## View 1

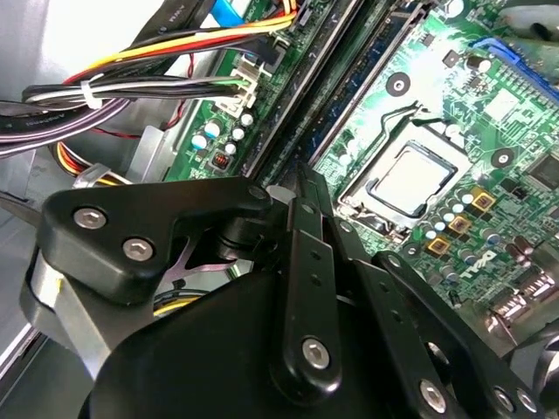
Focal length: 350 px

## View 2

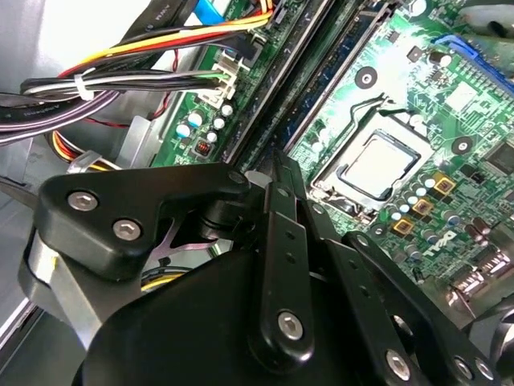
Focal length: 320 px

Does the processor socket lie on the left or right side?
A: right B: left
A
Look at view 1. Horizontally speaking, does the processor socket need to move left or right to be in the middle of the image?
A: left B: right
A
